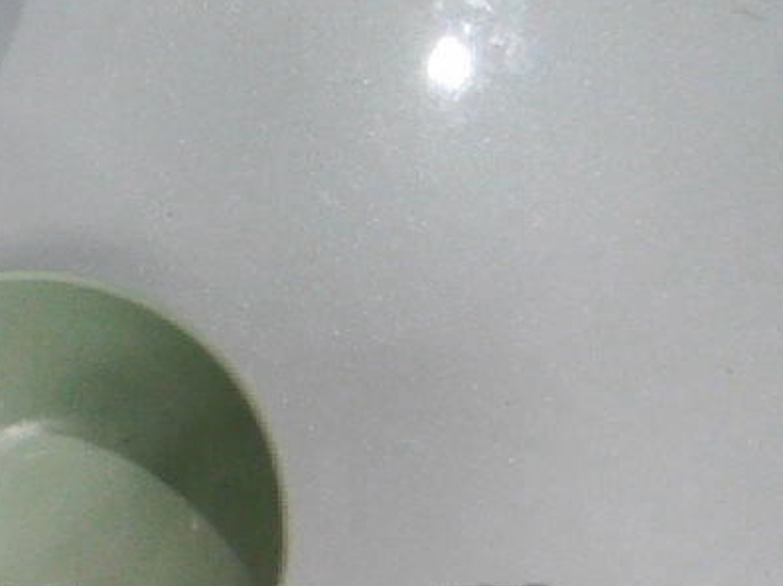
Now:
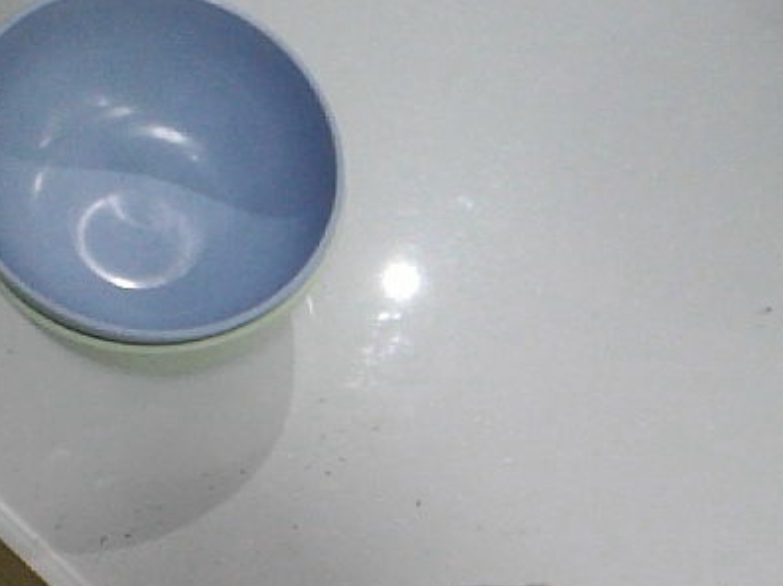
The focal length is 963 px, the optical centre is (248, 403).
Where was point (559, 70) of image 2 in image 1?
[638, 203]
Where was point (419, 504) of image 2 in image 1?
out of view
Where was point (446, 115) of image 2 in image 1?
[473, 286]
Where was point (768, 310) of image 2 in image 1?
out of view
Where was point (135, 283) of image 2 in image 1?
out of view
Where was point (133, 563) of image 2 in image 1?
out of view
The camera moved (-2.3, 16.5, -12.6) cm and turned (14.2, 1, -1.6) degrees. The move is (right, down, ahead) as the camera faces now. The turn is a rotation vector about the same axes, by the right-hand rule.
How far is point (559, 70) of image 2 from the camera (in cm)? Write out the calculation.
In image 1: (638, 203)
Lens distortion: small
Without the rotation = (638, 203) rotated by (-14.2, -1, 1.6) degrees = (613, 455)
Disparity in y = 455 − 70 = 385 px
Pixels from centre = 455 − 403 = 52 px
Depth = (focal length × move down − pixels from centre × move ahead) ÷ disparity = (963 × 16.5 − 52 × (-12.6)) ÷ 385 = (15889.5 − (-655.2)) ÷ 385 = 16544.7 ÷ 385 = 43.0 cm
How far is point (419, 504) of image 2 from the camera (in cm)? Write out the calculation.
In image 1: out of view, so can't triangulate
Depth by eye ≈ 34.7 cm
